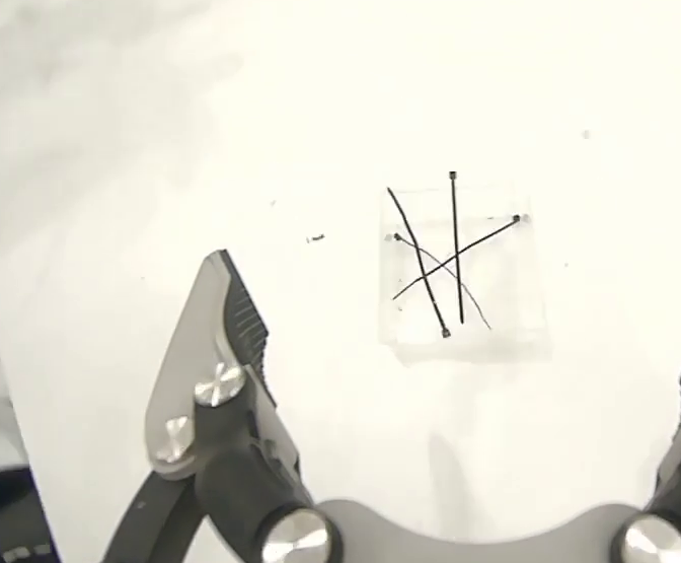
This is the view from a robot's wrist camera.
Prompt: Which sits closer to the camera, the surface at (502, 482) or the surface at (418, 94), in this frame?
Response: the surface at (502, 482)

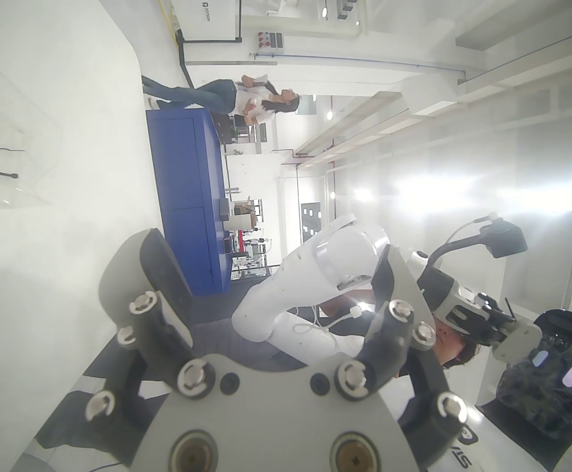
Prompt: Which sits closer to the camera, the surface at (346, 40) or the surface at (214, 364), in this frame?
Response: the surface at (214, 364)

